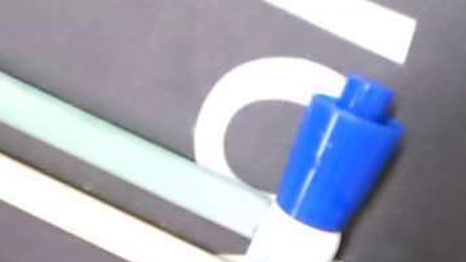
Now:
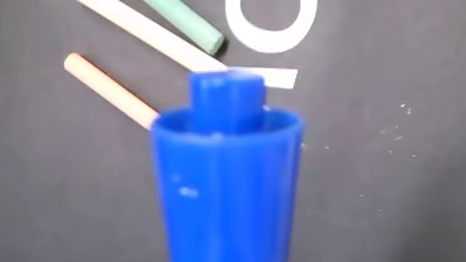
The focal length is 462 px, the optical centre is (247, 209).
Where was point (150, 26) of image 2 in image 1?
[54, 198]
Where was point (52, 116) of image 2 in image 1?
out of view
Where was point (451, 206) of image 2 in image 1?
out of view
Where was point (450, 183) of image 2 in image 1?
out of view
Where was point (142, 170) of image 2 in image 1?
out of view
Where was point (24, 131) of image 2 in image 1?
out of view
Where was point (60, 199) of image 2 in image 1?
out of view
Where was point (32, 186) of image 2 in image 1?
out of view
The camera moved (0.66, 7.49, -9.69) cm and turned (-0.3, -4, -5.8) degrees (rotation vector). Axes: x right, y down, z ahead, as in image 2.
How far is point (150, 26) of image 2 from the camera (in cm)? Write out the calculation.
In image 1: (54, 198)
Lens distortion: small
With the camera's turn undone = (54, 198) rotated by (0.3, 4, 5.8) degrees = (93, 179)
Disparity in y = 179 - 26 = 153 px
Pixels from centre = 179 - 209 = -30 px
Depth = (focal length * move down - pixels from centre * move ahead) / disparity = (462 * 7.49 - (-30) * (-9.69)) / 153 = (3460.38 - 290.7) / 153 = 3169.68 / 153 = 20.7 cm
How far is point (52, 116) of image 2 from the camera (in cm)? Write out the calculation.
In image 1: out of view, so can't triangulate
Depth ≈ 24.3 cm
